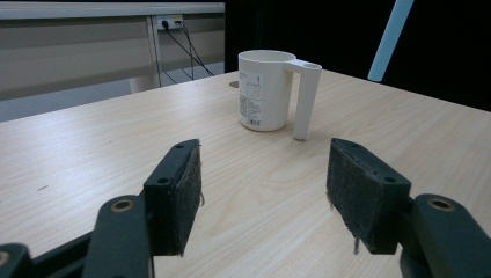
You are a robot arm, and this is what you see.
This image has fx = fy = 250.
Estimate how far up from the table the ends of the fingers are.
roughly 0.108 metres
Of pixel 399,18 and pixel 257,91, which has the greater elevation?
pixel 399,18
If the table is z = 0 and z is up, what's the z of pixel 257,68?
roughly 0.090 metres
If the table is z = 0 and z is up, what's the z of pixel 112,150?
roughly 0.000 metres
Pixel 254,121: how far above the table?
roughly 0.016 metres
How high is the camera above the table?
roughly 0.172 metres
